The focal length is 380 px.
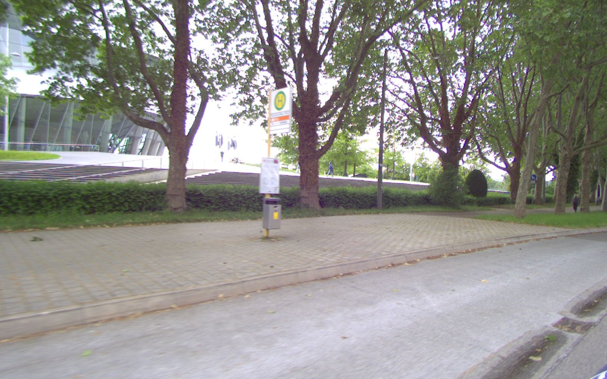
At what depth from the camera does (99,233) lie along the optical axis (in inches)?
354

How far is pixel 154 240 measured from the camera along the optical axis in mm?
8062

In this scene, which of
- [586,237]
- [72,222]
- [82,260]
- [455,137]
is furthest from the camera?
[455,137]

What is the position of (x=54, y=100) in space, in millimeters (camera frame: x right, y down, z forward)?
(-10772, -3730, 16250)

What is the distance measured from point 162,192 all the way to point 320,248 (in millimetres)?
8332

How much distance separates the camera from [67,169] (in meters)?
23.0

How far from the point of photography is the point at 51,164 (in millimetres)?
23502

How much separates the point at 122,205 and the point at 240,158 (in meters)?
41.0

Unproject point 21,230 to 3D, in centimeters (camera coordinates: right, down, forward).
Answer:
(-707, 99, 940)

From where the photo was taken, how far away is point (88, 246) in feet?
23.4

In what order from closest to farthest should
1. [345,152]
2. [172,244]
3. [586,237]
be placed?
[172,244] < [586,237] < [345,152]

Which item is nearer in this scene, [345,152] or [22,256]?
[22,256]

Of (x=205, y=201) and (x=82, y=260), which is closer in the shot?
(x=82, y=260)

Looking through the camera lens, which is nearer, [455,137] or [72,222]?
[72,222]

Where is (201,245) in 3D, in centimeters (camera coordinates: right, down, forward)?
(-204, 108, 758)

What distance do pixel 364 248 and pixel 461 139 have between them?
22330 millimetres

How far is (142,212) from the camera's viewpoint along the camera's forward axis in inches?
507

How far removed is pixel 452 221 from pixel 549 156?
4128 centimetres

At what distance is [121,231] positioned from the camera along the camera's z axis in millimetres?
9475

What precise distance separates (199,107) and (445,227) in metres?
10.2

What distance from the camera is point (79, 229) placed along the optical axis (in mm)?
9654

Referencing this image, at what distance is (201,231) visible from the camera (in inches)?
389

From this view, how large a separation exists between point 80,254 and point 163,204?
283 inches
